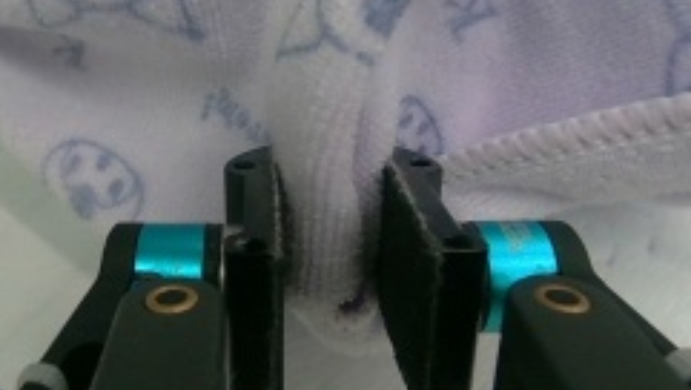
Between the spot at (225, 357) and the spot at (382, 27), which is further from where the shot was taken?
That's the spot at (382, 27).
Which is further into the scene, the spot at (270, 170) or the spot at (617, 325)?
The spot at (270, 170), I'd say.
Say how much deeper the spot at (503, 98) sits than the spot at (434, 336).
The gap is 36 mm.
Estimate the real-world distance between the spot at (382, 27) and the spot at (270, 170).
~26 mm
